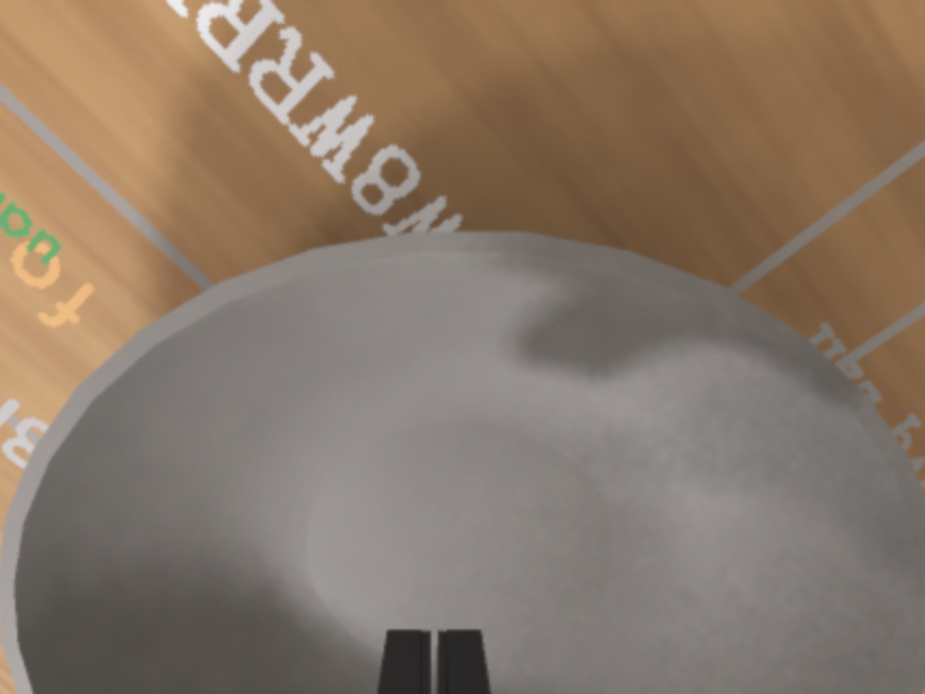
Depth of the bowl located at (492, 488) from the viewer? 17.5 cm.
Shift the hand to face the spot at (904, 270): how much over and up or down? Right by 8.9 cm, then up by 5.5 cm.
sideways + vertical offset from gripper axis to the bowl located at (492, 488) Right by 1.3 cm, then up by 0.7 cm.
How deep is the spot at (904, 270) relative to the fingertips, in the gripper's pointing direction? 4.5 cm.
Operator check: the spot at (216, 212) left or right of TCP? Left.
The spot at (695, 436) — how far ahead of the fingertips along the approach axis? 3.2 cm.
